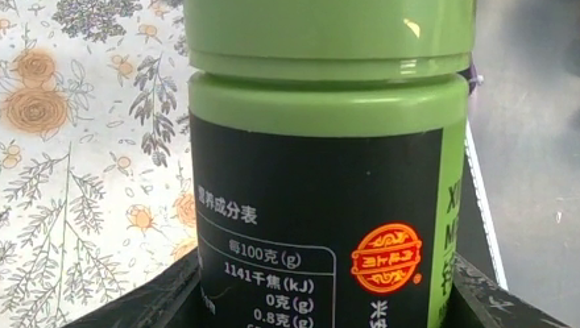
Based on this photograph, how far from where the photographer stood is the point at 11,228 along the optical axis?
0.395m

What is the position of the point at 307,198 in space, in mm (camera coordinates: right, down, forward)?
(3, 5, 85)

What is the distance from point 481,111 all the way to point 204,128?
0.512 meters

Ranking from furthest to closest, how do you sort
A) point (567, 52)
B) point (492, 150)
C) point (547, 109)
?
1. point (567, 52)
2. point (547, 109)
3. point (492, 150)

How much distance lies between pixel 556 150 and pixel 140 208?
0.405m

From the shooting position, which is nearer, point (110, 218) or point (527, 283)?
point (110, 218)

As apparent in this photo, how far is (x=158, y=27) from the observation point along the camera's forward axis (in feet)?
1.683

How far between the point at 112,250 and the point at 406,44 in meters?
0.360

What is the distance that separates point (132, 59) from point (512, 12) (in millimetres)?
433

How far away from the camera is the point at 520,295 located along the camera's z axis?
0.460 metres

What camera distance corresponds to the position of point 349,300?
0.292 feet

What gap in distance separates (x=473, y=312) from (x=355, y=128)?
1.56 inches

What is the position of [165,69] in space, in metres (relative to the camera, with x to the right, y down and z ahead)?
(-0.104, -0.080, 0.492)

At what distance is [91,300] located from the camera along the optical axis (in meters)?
0.383

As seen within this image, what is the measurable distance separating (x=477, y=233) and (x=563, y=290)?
9.0 cm

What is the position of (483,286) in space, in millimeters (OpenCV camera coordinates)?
(37, 23, 105)

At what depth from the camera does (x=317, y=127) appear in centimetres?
8.1

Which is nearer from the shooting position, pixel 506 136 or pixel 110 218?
pixel 110 218

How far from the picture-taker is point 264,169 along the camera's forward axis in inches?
3.38

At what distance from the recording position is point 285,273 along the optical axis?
0.292 feet

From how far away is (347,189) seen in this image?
8.4 cm

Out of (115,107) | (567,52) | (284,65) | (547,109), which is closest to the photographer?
(284,65)
